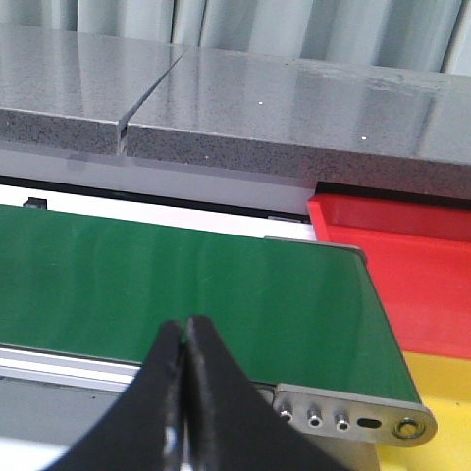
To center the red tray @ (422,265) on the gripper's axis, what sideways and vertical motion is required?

24.1 centimetres right, then 13.9 centimetres down

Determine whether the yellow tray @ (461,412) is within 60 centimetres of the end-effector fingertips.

yes

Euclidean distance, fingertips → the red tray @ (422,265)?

~44.1 centimetres

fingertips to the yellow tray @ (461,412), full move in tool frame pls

18.3 centimetres right, then 15.9 centimetres down, then 15.6 centimetres forward

